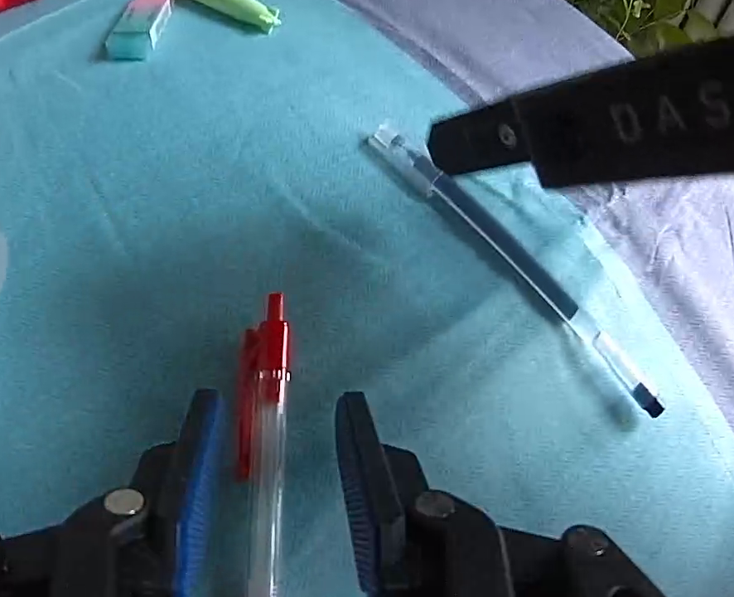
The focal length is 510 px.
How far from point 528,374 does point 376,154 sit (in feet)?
0.311

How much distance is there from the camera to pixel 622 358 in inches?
6.30

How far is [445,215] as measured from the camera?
0.573 feet

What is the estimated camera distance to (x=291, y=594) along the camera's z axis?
0.114 meters

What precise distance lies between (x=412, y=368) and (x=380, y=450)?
0.052 meters

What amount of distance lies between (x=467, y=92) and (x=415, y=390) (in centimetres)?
13.6

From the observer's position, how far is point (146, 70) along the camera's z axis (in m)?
0.189

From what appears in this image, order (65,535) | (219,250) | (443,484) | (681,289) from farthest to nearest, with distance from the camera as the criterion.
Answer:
(681,289) > (219,250) > (443,484) > (65,535)

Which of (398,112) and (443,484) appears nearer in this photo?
(443,484)

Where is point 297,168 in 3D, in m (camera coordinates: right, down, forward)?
(-0.024, -0.046, 0.175)

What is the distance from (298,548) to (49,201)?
0.143 meters

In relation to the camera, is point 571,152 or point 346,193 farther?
point 346,193

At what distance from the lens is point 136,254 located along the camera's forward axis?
0.151 m

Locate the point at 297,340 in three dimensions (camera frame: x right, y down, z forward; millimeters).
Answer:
(-20, 12, 146)

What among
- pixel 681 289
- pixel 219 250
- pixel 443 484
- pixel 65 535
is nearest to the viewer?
pixel 65 535

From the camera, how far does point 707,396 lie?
0.159 metres

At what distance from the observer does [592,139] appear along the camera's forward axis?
6.9cm

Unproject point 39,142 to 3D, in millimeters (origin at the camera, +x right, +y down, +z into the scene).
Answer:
(-129, -63, 165)

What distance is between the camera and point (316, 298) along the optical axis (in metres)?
0.153

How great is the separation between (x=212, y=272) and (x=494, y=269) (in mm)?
92

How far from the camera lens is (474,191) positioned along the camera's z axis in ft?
0.597

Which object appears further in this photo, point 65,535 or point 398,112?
point 398,112

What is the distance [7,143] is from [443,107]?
0.602 feet
